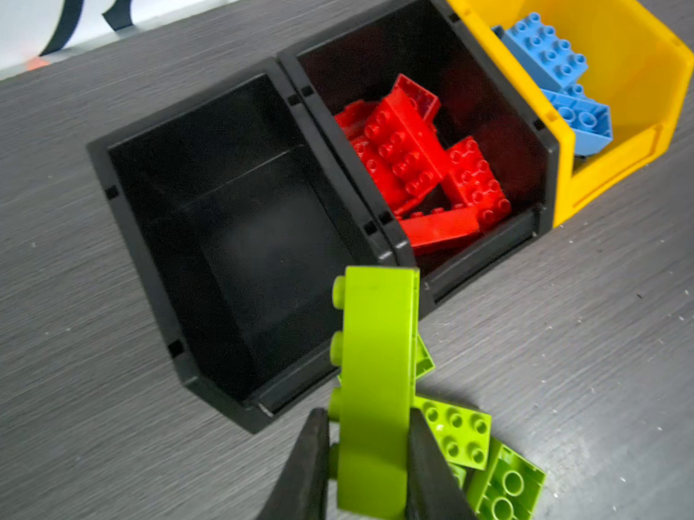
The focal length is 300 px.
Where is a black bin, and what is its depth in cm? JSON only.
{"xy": [242, 216], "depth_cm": 24.7}
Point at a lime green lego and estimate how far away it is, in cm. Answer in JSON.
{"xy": [504, 490], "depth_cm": 19.0}
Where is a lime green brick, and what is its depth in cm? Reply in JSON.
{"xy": [372, 351], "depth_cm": 8.2}
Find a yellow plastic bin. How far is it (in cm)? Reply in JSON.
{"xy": [642, 63], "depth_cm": 21.6}
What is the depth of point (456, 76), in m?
0.216
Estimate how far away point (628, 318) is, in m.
0.240
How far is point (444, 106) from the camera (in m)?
0.242
